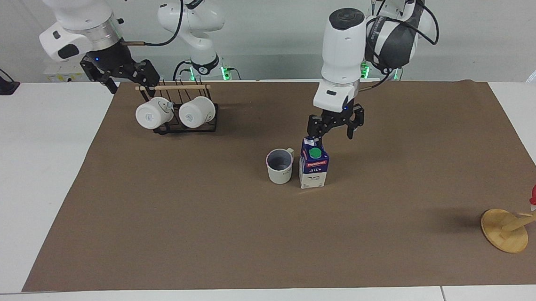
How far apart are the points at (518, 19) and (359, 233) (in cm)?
177.7
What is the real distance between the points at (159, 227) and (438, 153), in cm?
96.4
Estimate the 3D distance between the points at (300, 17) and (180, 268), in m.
1.425
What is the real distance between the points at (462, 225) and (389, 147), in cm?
33.2
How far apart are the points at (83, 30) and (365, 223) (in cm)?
83.1
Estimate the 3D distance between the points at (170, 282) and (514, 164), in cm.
118.3
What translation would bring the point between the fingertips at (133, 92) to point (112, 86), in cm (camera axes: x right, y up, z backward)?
-4.1, 1.1, 1.6
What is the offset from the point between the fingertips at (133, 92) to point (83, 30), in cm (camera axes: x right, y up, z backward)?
2.9, 7.5, 20.4
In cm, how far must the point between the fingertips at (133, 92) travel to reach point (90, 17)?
23.6
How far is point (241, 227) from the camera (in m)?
0.877
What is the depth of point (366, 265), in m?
0.819
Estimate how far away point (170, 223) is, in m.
0.879
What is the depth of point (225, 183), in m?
0.961
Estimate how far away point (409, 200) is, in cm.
93.8
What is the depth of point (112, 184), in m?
0.950
